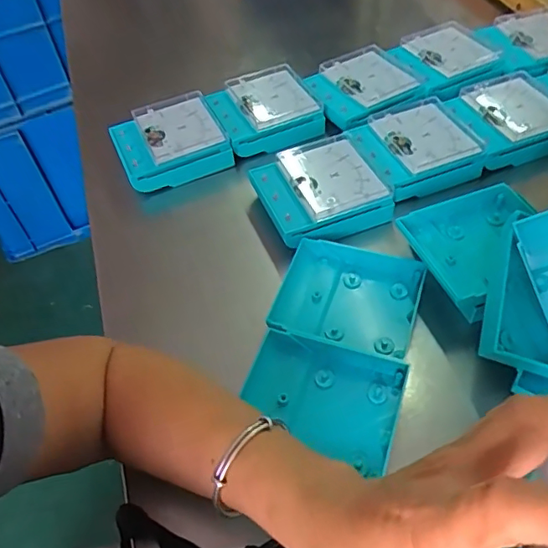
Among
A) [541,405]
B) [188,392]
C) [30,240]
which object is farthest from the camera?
[30,240]

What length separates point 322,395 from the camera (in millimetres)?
407

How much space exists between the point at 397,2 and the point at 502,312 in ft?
3.136

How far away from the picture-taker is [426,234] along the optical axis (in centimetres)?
48.1

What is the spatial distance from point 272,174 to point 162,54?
787mm

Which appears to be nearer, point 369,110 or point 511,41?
point 369,110

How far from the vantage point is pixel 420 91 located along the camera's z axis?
23.76 inches

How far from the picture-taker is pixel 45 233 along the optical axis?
1488 millimetres

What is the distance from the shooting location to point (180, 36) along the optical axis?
42.78 inches

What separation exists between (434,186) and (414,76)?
0.505ft

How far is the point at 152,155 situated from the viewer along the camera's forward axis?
1.823 ft

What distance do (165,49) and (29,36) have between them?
0.945 ft

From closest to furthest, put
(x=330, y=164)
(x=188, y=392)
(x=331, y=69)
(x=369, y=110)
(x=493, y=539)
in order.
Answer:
(x=493, y=539), (x=188, y=392), (x=330, y=164), (x=369, y=110), (x=331, y=69)

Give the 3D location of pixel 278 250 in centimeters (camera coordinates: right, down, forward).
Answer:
(0.5, -2.5, 56.9)

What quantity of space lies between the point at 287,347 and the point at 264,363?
0.080 feet

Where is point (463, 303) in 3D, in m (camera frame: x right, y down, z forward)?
(0.150, 0.024, 0.416)

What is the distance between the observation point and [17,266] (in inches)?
60.76

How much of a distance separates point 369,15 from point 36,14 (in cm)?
72.7

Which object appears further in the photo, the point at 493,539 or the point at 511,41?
the point at 511,41

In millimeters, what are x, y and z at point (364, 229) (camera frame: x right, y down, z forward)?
(89, -44, 516)

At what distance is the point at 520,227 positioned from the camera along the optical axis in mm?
383

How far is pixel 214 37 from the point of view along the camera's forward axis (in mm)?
1108
